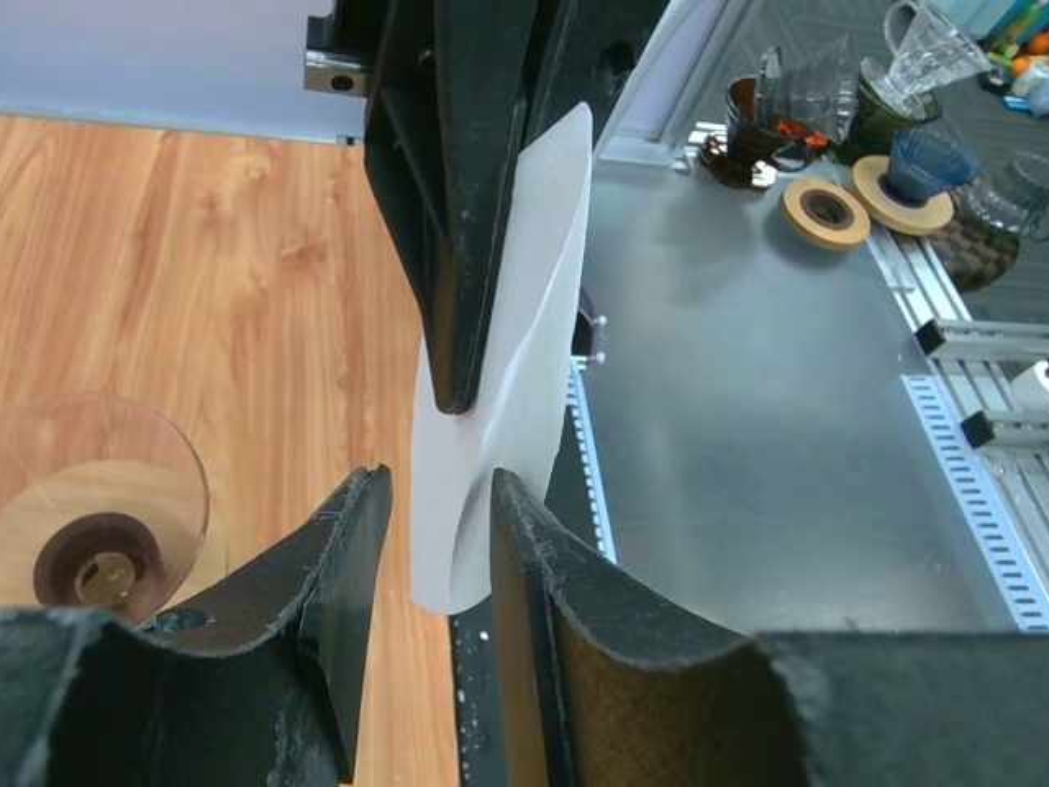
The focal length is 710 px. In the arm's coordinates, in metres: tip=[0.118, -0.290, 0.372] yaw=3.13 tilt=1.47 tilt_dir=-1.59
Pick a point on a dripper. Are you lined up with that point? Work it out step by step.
Dripper: pixel (59, 525)
Going straight down, the gripper lands at: (416, 541)
Offset right in the image ≈ -0.162 m
Offset up in the image ≈ 0.072 m
Image right, in the arm's axes = (cos(yaw), sin(yaw)) = (cos(3.13), sin(3.13)) = (-1.000, 0.012)
Image up, in the arm's axes = (-sin(yaw), cos(yaw)) = (-0.012, -1.000)
Move = offset right × image right + offset up × image up = -0.162 × (-1.000, 0.012) + 0.072 × (-0.012, -1.000) = (0.161, -0.074) m
Target = tip + move = (0.118, -0.290) + (0.161, -0.074) = (0.279, -0.364) m
Length of the move = √(0.161² + (-0.074)²) = 0.177 m
Lined up (within 0.02 m)? 0.177 ≥ 0.02, so no
